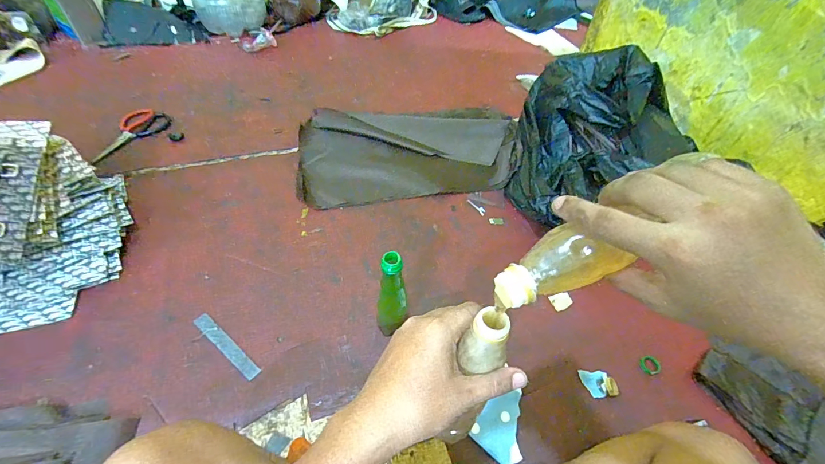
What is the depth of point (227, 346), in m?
0.637
